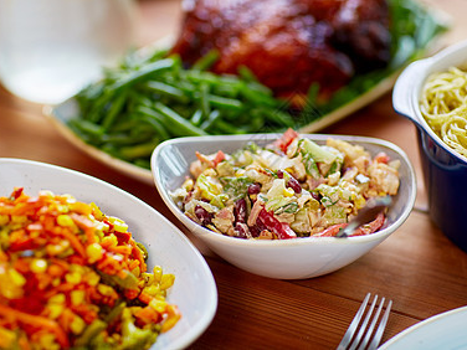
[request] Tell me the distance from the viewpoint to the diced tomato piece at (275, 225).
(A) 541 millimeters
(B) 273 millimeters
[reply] A
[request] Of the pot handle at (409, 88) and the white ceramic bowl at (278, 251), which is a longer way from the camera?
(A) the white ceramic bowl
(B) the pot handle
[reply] B
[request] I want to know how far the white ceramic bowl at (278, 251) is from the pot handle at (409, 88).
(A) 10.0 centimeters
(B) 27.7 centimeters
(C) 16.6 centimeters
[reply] C
